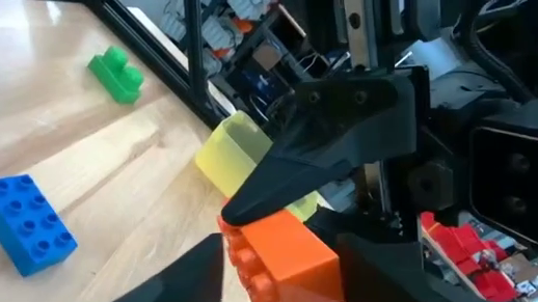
Determine whether the green block at <118, 77> is narrower than 80 millimetres. Return JSON.
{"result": true}

Compute the real length of the green block at <118, 77>. Use millimeters. Return JSON.
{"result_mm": 64}

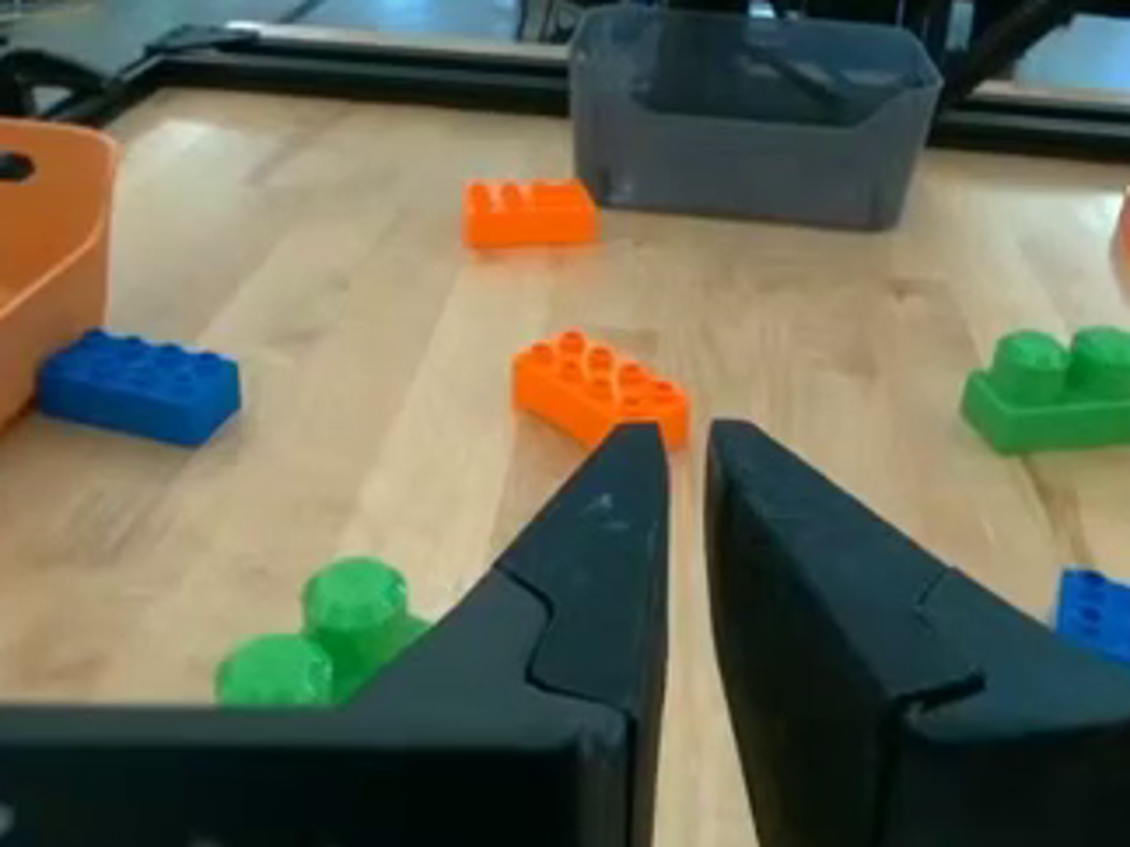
Compute the real length of the blue block at <134, 386>. Use millimeters. Return JSON.
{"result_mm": 70}

